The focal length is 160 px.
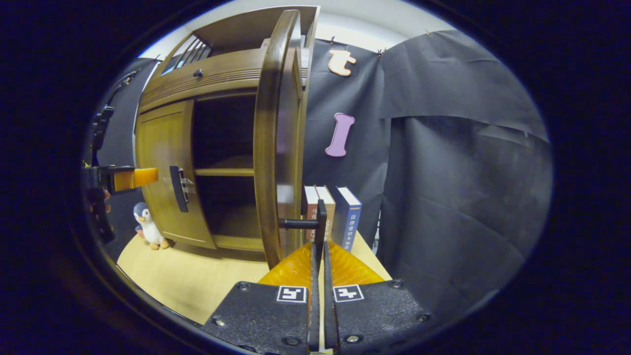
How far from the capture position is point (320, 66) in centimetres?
79.7

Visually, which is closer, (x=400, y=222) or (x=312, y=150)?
(x=400, y=222)

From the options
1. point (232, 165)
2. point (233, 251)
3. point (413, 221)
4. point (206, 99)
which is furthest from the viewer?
point (413, 221)

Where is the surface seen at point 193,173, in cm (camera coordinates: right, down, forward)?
(-32.1, -2.4, 32.2)

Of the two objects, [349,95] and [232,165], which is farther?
[349,95]

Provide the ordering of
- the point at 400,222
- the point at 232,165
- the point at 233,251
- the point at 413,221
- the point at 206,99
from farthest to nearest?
the point at 400,222 → the point at 413,221 → the point at 233,251 → the point at 232,165 → the point at 206,99

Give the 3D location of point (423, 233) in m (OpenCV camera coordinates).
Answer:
(0.479, 0.266, 0.560)

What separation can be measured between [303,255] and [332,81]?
1.086 metres

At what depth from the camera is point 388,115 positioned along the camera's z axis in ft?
2.710

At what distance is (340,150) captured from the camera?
3.204ft

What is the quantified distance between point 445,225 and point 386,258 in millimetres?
521

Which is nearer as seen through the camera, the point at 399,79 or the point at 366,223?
the point at 399,79

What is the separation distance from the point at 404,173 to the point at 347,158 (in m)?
0.391

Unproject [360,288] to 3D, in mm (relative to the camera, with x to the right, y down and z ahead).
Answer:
(22, 61, 60)

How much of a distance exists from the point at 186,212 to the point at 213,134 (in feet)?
1.320

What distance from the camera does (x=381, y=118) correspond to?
0.910 m

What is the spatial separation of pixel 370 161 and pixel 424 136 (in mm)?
474

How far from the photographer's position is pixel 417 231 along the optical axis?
1.950 ft

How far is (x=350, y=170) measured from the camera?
1030 millimetres

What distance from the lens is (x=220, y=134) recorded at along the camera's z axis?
568 mm

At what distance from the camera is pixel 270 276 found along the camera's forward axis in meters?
0.080

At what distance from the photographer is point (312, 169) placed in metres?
0.996

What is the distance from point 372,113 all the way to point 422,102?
0.432 m
